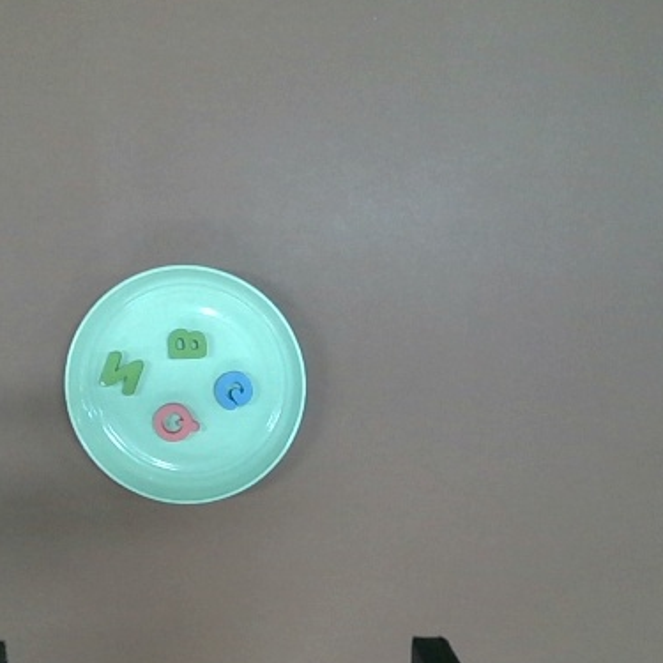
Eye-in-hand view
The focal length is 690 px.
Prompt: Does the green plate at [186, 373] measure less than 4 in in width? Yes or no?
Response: No

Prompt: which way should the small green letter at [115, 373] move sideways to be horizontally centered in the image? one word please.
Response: Right

